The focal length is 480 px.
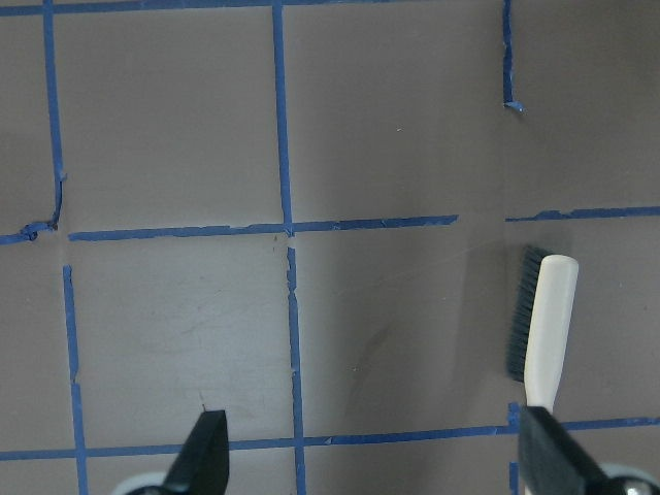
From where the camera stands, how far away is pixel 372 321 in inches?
20.71

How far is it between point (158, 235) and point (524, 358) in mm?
424

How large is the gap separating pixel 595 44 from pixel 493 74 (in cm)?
11.6

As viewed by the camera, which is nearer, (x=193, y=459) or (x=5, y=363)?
(x=193, y=459)

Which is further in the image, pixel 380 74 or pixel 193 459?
pixel 380 74

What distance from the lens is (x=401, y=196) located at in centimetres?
51.9

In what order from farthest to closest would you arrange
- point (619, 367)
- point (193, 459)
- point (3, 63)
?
point (619, 367)
point (3, 63)
point (193, 459)

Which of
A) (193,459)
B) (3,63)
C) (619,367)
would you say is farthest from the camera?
(619,367)

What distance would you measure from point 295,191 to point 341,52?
155 millimetres

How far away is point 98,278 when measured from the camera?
0.514 meters

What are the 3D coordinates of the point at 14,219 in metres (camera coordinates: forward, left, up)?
(0.508, 0.339, 0.032)

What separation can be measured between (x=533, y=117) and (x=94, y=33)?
1.557ft

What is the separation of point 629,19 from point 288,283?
1.532 ft

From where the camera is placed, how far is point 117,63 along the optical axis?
0.502m

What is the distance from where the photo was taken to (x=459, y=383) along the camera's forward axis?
0.533 m

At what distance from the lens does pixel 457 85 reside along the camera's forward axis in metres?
0.513

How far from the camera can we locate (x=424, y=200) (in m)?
0.520

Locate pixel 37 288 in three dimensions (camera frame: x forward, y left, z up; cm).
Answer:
(51.3, 31.7, -4.2)

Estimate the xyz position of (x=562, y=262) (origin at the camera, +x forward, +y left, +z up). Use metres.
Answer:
(0.477, -0.229, -0.013)

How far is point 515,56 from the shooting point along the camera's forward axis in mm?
513

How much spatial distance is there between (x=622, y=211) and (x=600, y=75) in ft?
0.492

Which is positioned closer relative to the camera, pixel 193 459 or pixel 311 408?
pixel 193 459

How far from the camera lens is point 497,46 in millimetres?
511
